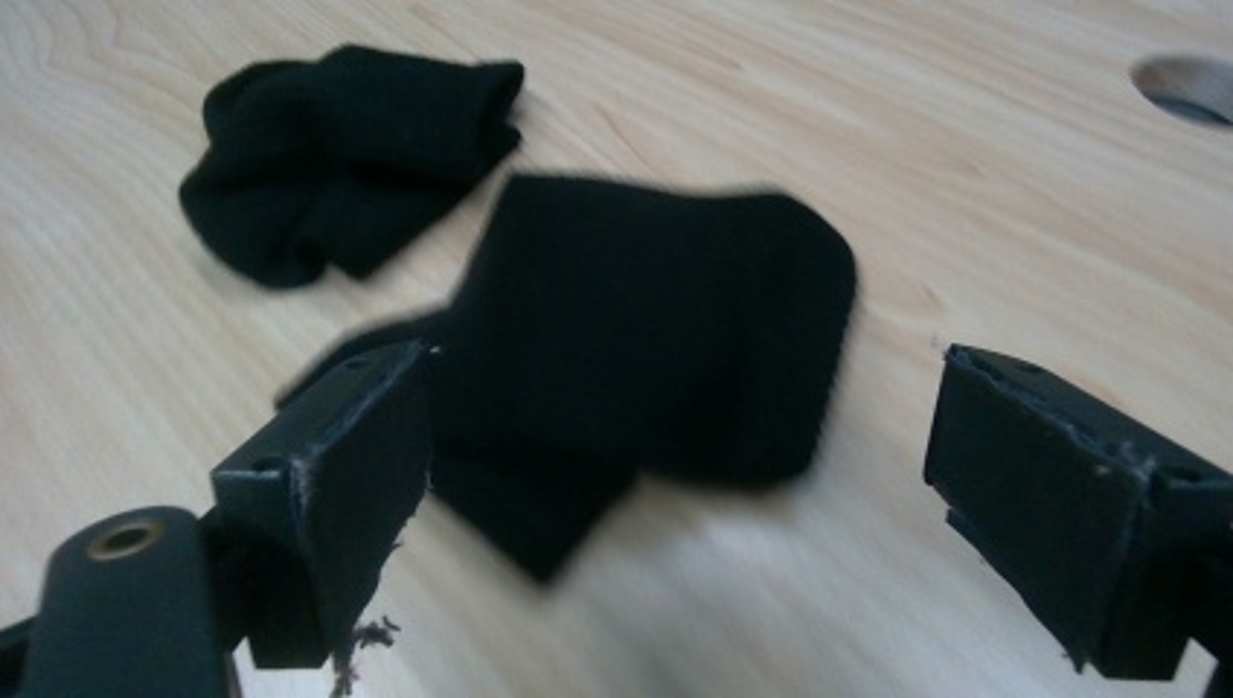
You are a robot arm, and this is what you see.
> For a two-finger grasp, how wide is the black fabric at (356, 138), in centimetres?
That'd be about 8.6 cm.
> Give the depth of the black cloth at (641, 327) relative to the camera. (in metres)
Somewhere near 0.137 m.
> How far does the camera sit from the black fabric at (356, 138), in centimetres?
Roughly 18.7 cm.
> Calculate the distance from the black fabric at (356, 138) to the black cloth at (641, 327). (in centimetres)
About 11.3 cm, straight-line.
